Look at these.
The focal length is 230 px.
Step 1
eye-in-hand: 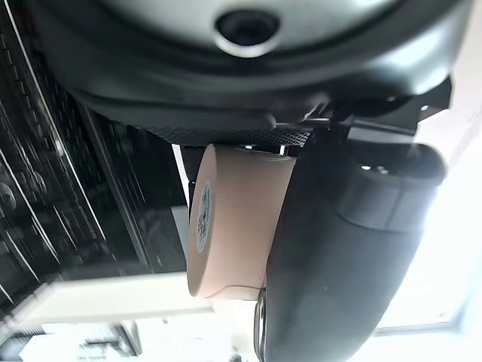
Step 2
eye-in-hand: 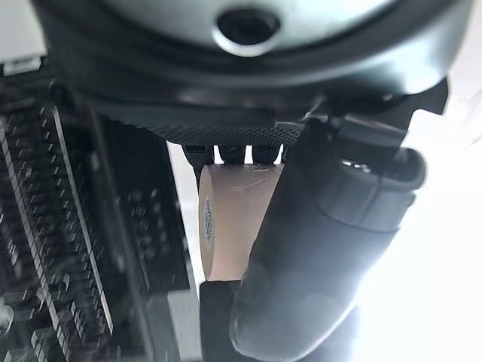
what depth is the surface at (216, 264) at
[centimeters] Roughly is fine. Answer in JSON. {"value_cm": 12}
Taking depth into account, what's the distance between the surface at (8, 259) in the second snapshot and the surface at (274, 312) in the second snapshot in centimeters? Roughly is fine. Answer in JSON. {"value_cm": 56}
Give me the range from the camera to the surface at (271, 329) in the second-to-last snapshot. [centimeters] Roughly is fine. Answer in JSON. {"value_cm": 8}
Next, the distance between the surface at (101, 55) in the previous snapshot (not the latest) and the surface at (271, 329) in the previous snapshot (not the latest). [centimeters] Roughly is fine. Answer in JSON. {"value_cm": 10}
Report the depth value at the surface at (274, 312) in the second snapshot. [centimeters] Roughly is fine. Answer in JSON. {"value_cm": 8}
